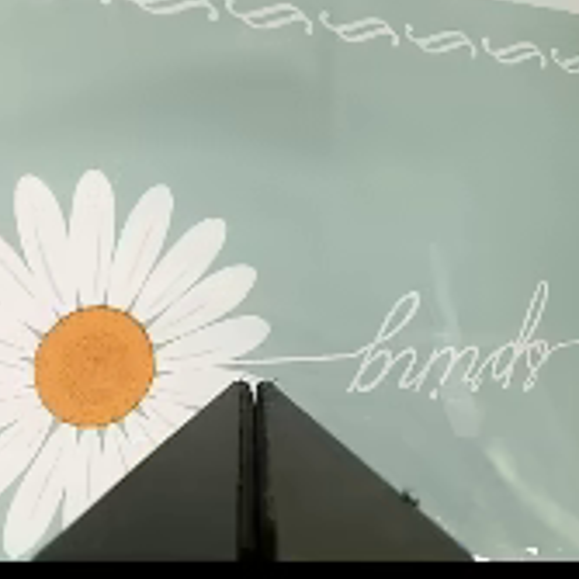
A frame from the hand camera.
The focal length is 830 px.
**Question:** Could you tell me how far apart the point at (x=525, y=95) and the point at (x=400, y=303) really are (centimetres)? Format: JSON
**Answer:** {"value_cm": 9.6}

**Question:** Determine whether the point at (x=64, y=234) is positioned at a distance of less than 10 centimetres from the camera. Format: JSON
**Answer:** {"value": false}

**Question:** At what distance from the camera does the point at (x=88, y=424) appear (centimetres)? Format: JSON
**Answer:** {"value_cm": 25.6}

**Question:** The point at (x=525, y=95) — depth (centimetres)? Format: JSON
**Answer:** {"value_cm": 32.4}

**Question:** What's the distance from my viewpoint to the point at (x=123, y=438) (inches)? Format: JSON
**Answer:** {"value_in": 10.3}

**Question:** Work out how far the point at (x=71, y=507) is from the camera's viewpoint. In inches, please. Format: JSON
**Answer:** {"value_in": 10.1}

